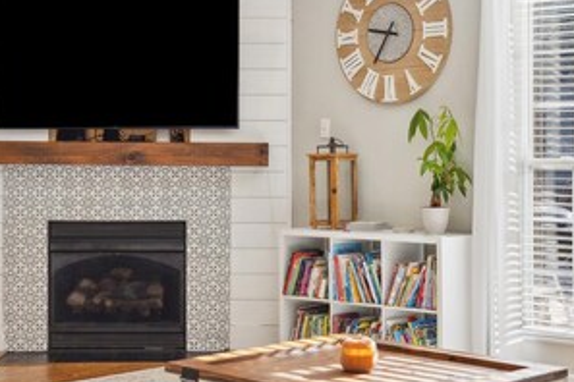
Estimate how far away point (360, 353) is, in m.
3.72
